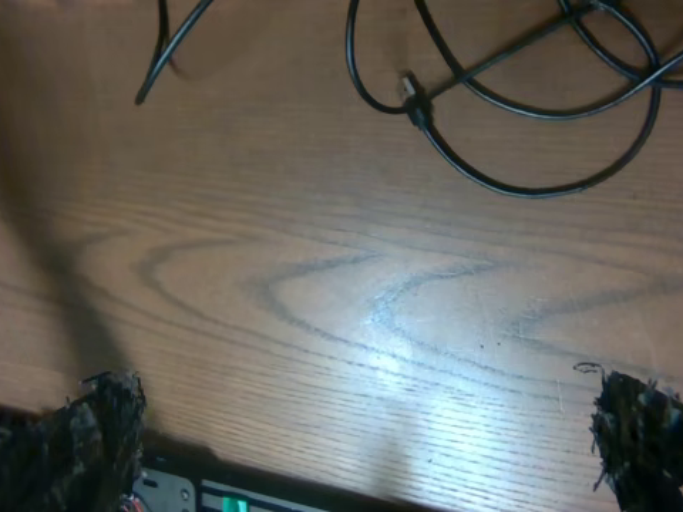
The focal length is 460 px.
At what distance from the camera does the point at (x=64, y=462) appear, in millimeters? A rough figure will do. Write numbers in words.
seventy-five millimetres

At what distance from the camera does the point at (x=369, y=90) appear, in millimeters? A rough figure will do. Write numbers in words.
three hundred fifteen millimetres

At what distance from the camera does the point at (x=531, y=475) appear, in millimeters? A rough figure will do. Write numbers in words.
three hundred twenty-eight millimetres

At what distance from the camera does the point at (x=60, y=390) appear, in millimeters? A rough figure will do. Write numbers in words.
four hundred fifty-nine millimetres

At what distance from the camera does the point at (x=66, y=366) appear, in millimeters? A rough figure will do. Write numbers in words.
four hundred fifty millimetres

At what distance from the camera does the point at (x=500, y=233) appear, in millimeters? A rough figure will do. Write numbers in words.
three hundred five millimetres

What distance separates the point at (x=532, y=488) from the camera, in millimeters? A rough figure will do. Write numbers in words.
three hundred twenty-nine millimetres

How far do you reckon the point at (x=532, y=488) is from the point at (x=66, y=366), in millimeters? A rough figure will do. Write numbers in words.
four hundred twenty-six millimetres

